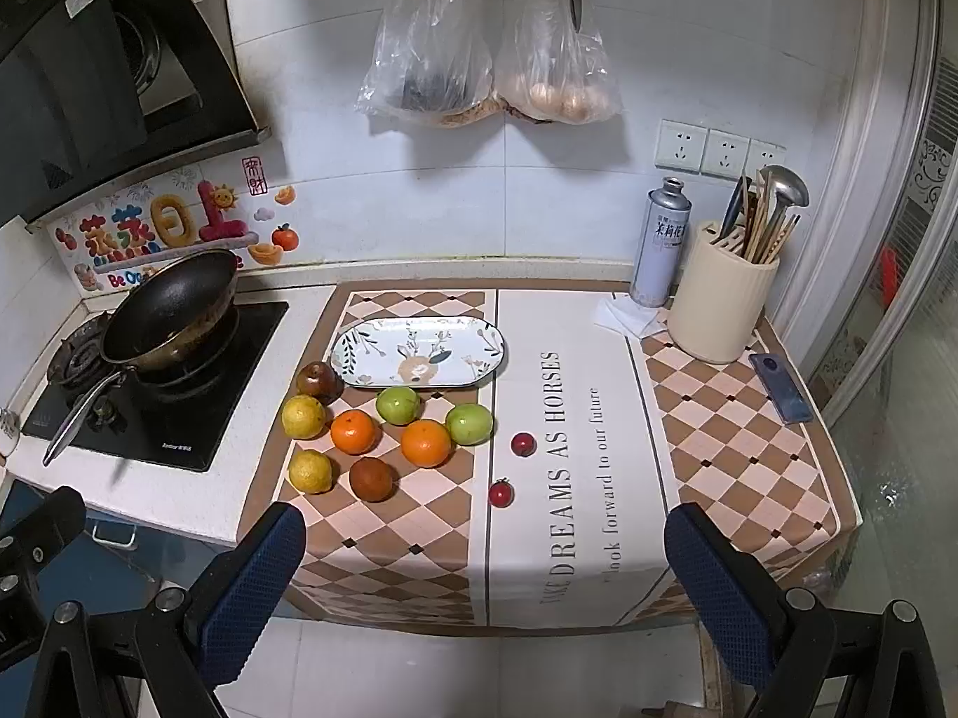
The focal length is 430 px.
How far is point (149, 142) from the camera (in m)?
0.492
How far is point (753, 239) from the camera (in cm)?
52.9
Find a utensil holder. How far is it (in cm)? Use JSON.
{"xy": [722, 308], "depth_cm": 58.7}
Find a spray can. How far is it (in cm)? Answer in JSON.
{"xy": [658, 242], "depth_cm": 66.8}
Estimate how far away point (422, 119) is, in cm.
56.5
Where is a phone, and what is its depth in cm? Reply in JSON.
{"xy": [783, 388], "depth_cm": 61.0}
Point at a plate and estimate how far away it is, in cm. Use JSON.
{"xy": [418, 352], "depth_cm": 68.2}
